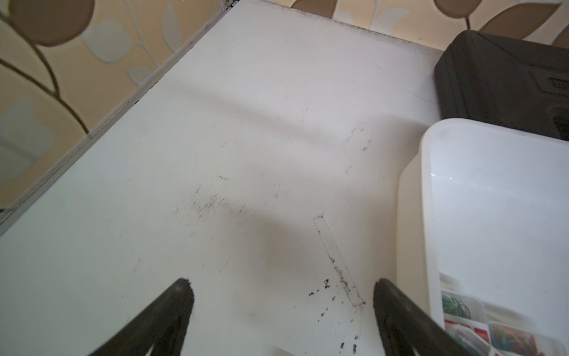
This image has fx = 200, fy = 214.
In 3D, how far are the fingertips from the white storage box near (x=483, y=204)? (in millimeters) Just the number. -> 262
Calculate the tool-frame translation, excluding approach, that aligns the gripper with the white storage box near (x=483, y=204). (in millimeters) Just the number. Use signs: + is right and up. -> [227, -40]
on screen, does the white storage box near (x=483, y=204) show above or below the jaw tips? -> above
